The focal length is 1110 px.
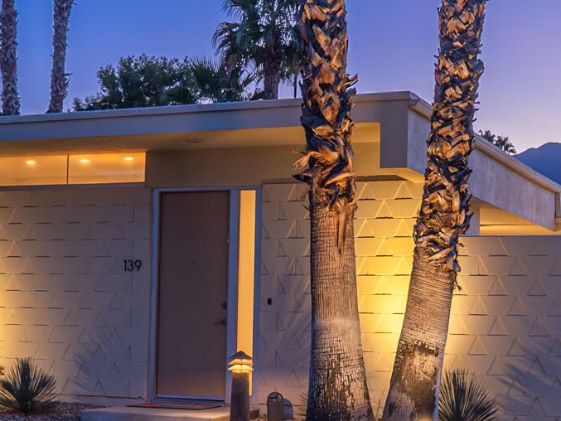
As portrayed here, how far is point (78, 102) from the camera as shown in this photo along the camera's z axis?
1691 inches

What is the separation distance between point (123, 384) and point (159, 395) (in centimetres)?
46

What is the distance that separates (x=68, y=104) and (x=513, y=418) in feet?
109

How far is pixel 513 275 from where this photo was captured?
467 inches

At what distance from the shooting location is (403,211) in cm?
1222

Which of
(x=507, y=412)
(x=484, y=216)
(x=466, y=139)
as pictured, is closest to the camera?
(x=466, y=139)

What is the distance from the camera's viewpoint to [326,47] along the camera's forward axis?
9.40 metres

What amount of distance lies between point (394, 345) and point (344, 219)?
9.95 feet

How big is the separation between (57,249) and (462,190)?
18.5 feet

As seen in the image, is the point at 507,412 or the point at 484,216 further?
the point at 484,216

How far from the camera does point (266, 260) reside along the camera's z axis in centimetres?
1266

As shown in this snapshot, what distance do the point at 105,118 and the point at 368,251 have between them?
3.21 m

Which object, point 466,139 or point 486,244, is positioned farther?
point 486,244

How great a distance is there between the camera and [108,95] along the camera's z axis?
39.9 m

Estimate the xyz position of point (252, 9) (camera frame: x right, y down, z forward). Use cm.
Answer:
(-69, -488, 2675)

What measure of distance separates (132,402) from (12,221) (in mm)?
2789

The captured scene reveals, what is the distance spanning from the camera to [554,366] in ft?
38.3

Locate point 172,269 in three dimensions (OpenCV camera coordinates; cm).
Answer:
(-127, 69, 1305)

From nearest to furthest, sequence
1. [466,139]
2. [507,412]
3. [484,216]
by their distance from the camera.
[466,139] < [507,412] < [484,216]

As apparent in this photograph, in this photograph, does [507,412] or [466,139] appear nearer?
[466,139]

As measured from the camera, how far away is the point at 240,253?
12.9 m

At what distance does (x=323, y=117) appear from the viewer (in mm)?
9471

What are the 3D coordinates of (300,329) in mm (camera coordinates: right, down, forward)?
(213, 1311, 12518)
